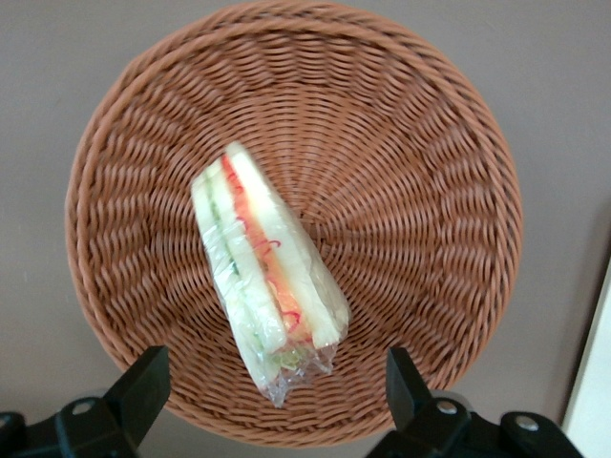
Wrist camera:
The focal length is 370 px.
- measured depth of the spot at pixel x=328, y=287: 198 mm.
- distance the spot at pixel x=251, y=211 to the spot at pixel x=491, y=235: 154 mm.
- the spot at pixel x=251, y=211 observed depth: 206 mm.
- the spot at pixel x=389, y=67–the spot at pixel x=90, y=422 distance: 226 mm.
- estimated 3D distance, the spot at pixel x=383, y=341 to the spot at pixel x=328, y=287: 122 mm.
- the spot at pixel x=389, y=67 observed depth: 225 mm.
- more distant: the spot at pixel x=222, y=281 or the spot at pixel x=383, y=341: The spot at pixel x=383, y=341.
- camera-to-spot at pixel x=90, y=422 distance: 99 mm.
